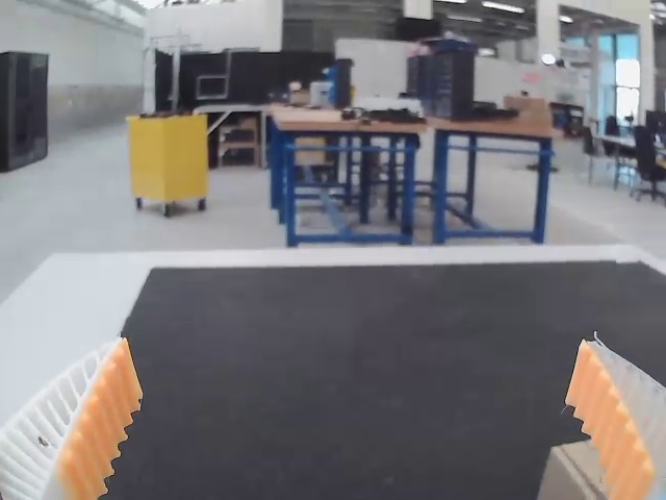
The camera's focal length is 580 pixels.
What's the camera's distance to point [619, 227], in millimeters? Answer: Maybe 4719 millimeters.
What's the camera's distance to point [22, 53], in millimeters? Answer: Maybe 5756 millimeters.
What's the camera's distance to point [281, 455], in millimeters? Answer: Maybe 477 millimeters.
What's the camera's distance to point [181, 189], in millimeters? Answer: Maybe 4722 millimeters.
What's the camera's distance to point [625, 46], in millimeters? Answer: Maybe 7386 millimeters.
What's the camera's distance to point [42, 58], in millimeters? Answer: Maybe 6238 millimeters.
